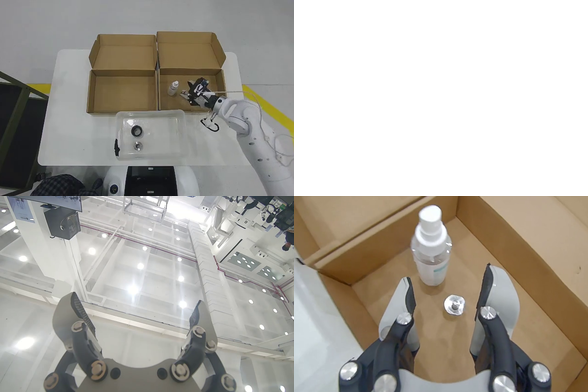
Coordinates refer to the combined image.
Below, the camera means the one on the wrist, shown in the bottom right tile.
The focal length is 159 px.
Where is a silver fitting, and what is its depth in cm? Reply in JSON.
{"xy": [454, 304], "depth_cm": 18.5}
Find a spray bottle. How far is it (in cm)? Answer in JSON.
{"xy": [431, 252], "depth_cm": 14.0}
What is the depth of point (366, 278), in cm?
23.3
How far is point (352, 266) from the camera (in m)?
0.201
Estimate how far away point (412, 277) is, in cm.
23.9
